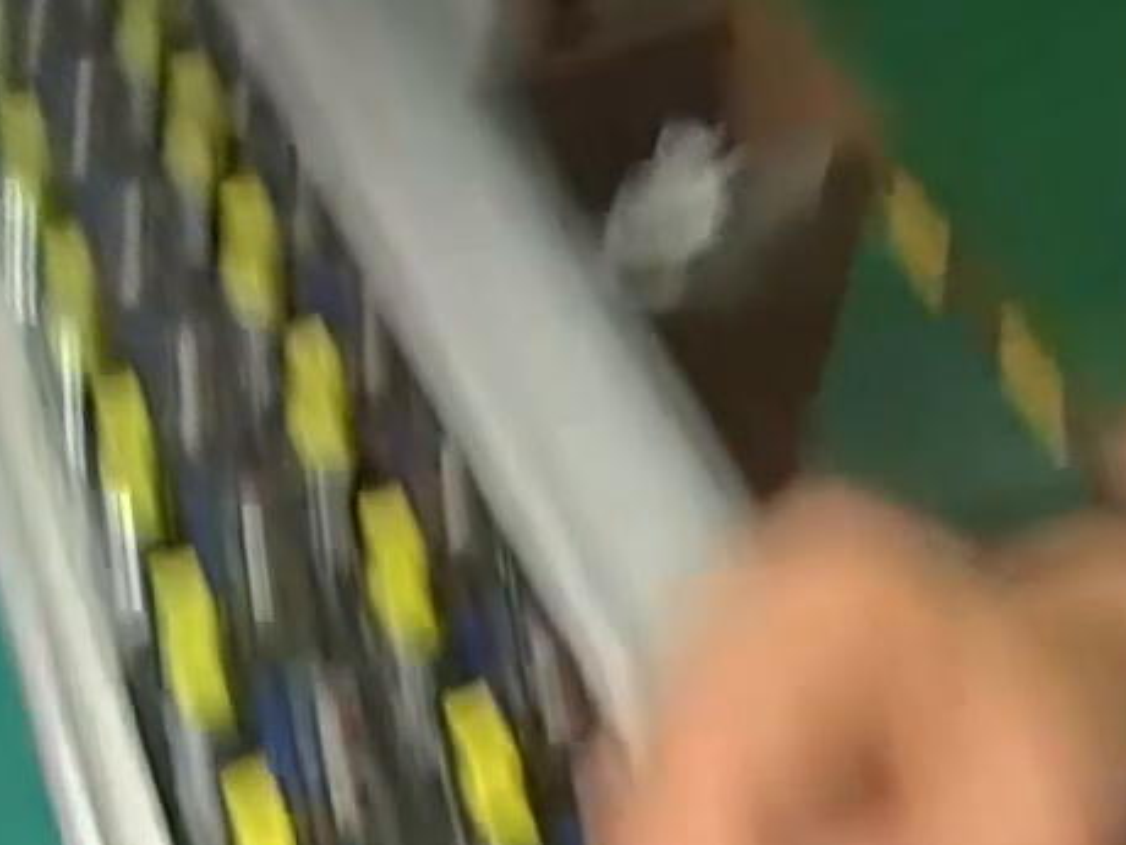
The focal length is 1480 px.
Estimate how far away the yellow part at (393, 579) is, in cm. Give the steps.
Edge pixels: (392, 482), (412, 654)
Actual size ≈ 3.7 cm
Size in pixels = √((412 - 392)² + (654 - 482)²) = 173 px
Distance = focal length × actual size / size in pixels = 1480 × 3.7 / 173 = 31.7 cm
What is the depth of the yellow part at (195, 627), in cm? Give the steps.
Edge pixels: (180, 545), (210, 733)
Actual size ≈ 3.9 cm
Size in pixels = √((210 - 180)² + (733 - 545)²) = 190 px
Distance = focal length × actual size / size in pixels = 1480 × 3.9 / 190 = 30.4 cm
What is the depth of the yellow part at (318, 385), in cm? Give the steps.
Edge pixels: (311, 316), (322, 472)
Actual size ≈ 3.6 cm
Size in pixels = √((322 - 311)² + (472 - 316)²) = 156 px
Distance = focal length × actual size / size in pixels = 1480 × 3.6 / 156 = 34.2 cm
